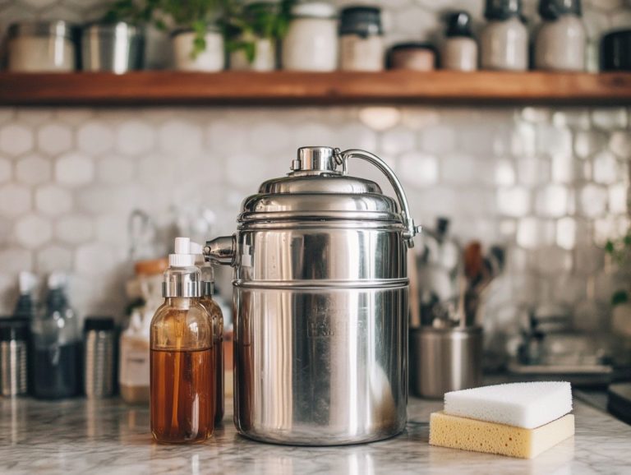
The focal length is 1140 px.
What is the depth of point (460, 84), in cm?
124.4
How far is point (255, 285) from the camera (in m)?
0.94
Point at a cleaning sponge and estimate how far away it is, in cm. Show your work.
Pixel: (497, 435)
Opposite edges: (430, 432), (571, 435)
Span in pixels = √((571 - 430)² + (435 - 432)²) = 141 px
Physical span ≈ 11.6 cm
Distance from the camera = focal length · physical span / span in pixels = 1140 · 11.6 / 141 = 93.8 cm
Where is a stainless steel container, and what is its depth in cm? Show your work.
Pixel: (320, 305)
Opposite edges: (318, 443), (323, 147)
Span in pixels = √((323 - 318)² + (443 - 147)²) = 296 px
Physical span ≈ 24.3 cm
Distance from the camera = focal length · physical span / span in pixels = 1140 · 24.3 / 296 = 93.6 cm
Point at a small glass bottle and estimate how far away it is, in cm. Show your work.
Pixel: (181, 356)
Opposite edges: (180, 443), (181, 237)
Span in pixels = √((181 - 180)² + (443 - 237)²) = 206 px
Physical span ≈ 17.1 cm
Distance from the camera = focal length · physical span / span in pixels = 1140 · 17.1 / 206 = 94.6 cm
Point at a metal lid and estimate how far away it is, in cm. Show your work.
Pixel: (320, 194)
Opposite edges: (246, 199), (395, 202)
Span in pixels = √((395 - 246)² + (202 - 199)²) = 149 px
Physical span ≈ 12.4 cm
Distance from the camera = focal length · physical span / span in pixels = 1140 · 12.4 / 149 = 94.9 cm
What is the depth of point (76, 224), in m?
1.33
